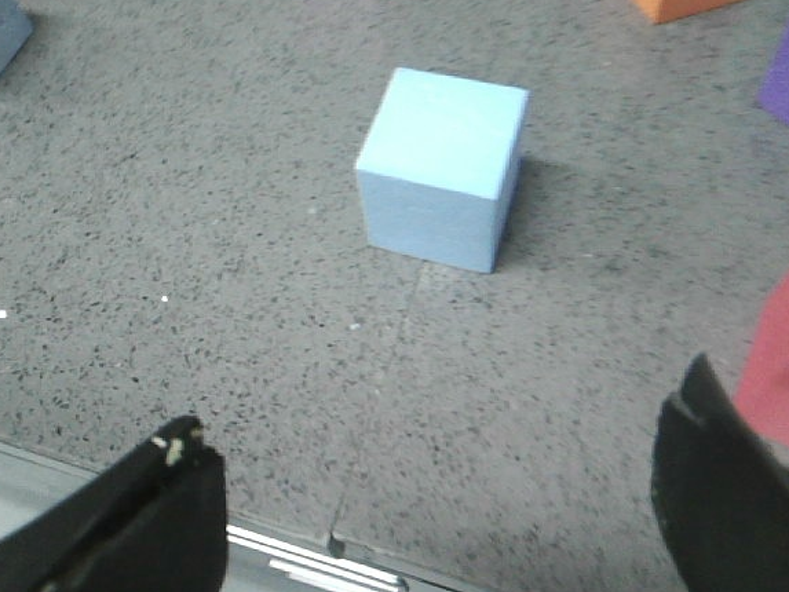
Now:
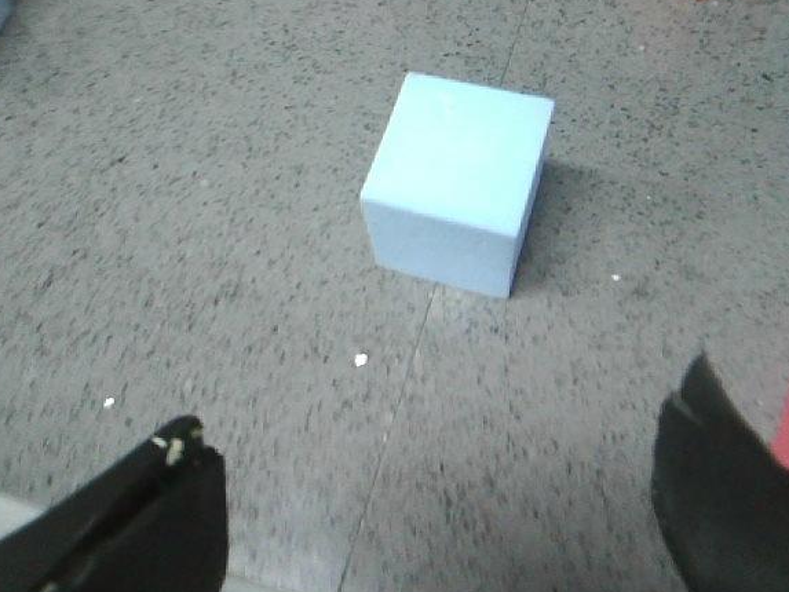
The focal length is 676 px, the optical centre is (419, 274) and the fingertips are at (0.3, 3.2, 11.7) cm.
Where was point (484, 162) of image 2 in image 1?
[465, 139]
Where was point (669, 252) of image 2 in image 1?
[637, 234]
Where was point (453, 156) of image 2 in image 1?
[438, 134]
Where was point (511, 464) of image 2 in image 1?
[494, 415]
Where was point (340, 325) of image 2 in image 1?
[336, 296]
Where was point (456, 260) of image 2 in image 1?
[442, 232]
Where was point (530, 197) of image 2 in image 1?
[509, 175]
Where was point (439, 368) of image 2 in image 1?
[428, 332]
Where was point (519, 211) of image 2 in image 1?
[498, 176]
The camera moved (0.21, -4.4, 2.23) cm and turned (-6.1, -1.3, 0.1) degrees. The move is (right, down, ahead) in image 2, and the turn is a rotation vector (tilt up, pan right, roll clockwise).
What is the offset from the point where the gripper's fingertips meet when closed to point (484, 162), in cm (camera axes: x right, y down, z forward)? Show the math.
In image 1: (465, 139)
Lens distortion: small
Corrected for the turn = (465, 139) rotated by (6.1, 1.3, -0.1) degrees = (482, 62)
Disparity in y = 62 − 162 = -100 px
Pixels from centre = 62 − 274 = -212 px
Depth = (focal length × move down − pixels from centre × move ahead) / disparity = (676 × (-4.4) − (-212) × 2.23) / (-100) = (-2974.4 − (-472.76)) / (-100) = -2501.64 / (-100) = 25.0 cm
Right of the camera = (x − centre x) × depth / focal length = (484 − 419) × 25.0 / 676 = 2.4 cm
Down from the camera = (y − centre y) × depth / focal length = (162 − 274) × 25.0 / 676 = -4.1 cm
Offset = (right, down, depth) − fingertips = (2.4, -4.1, 25.0) − (0.3, 3.2, 11.7) = (2.1, -7.3, 13.3) cm
Is that point where the fingertips would close? no
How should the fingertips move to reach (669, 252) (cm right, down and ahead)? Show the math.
In image 1: (637, 234)
Lens distortion: small
Corrected for the turn = (637, 234) rotated by (6.1, 1.3, -0.1) degrees = (657, 160)
Disparity in y = 160 − 252 = -92 px
Pixels from centre = 160 − 274 = -114 px
Depth = (focal length × move down − pixels from centre × move ahead) / disparity = (676 × (-4.4) − (-114) × 2.23) / (-92) = (-2974.4 − (-254.22)) / (-92) = -2720.18 / (-92) = 29.6 cm
Right of the camera = (x − centre x) × depth / focal length = (669 − 419) × 29.6 / 676 = 10.9 cm
Down from the camera = (y − centre y) × depth / focal length = (252 − 274) × 29.6 / 676 = -1.0 cm
Offset = (right, down, depth) − fingertips = (10.9, -1.0, 29.6) − (0.3, 3.2, 11.7) = (10.6, -4.2, 17.9) cm
Is that point where the fingertips would close? no
